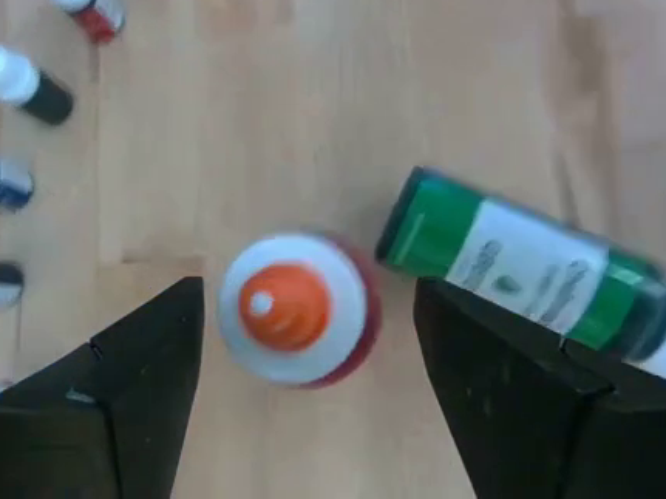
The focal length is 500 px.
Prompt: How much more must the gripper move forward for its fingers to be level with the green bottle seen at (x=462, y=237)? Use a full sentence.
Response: Depth-wise, along the approach, the green bottle seen at (x=462, y=237) lies in front of the fingers by 3.8 cm.

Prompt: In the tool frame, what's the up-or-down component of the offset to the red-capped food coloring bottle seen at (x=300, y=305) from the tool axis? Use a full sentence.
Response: In the gripper's own frame, the red-capped food coloring bottle seen at (x=300, y=305)'s up/down displacement from the approach line is 1.4 cm up.

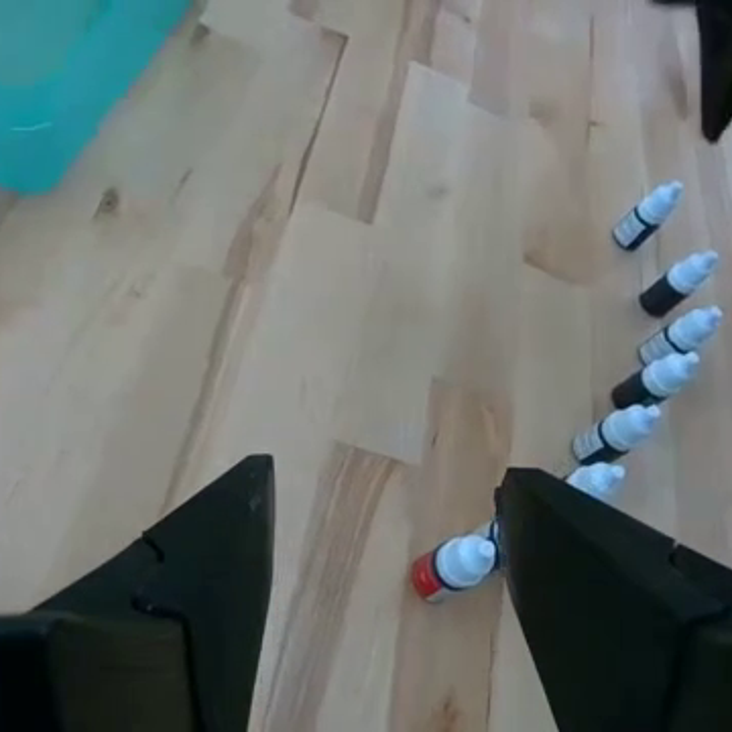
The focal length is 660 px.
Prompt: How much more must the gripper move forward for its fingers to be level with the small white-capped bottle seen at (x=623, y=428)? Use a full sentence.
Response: Depth-wise, along the approach, the small white-capped bottle seen at (x=623, y=428) lies in front of the fingers by 16.7 cm.

